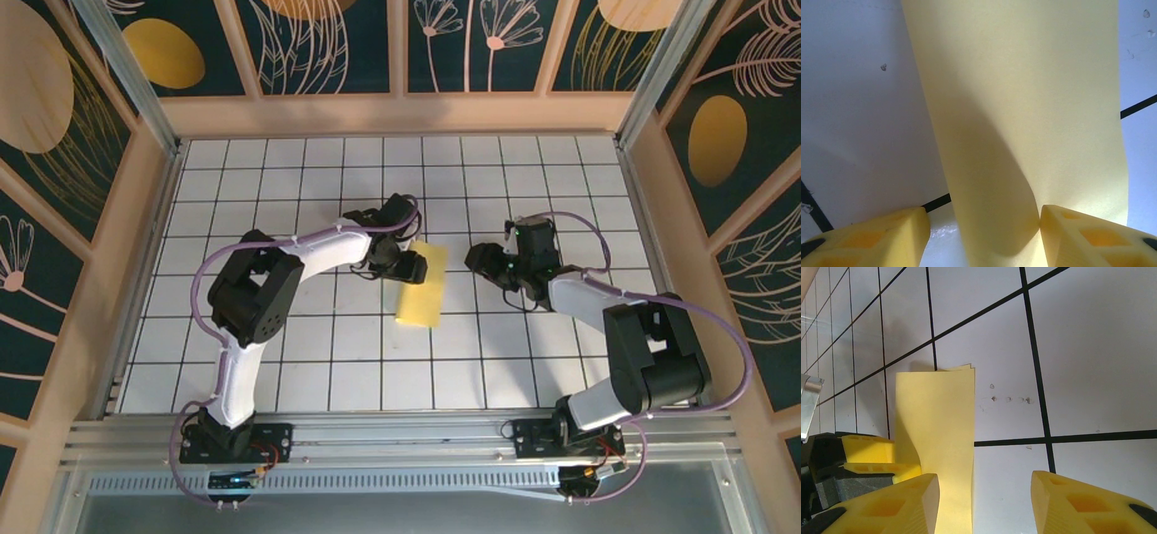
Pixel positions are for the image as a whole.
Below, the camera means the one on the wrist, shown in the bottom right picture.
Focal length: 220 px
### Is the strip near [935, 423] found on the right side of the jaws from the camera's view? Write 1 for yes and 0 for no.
0

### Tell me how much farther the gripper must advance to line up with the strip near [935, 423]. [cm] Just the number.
10.6

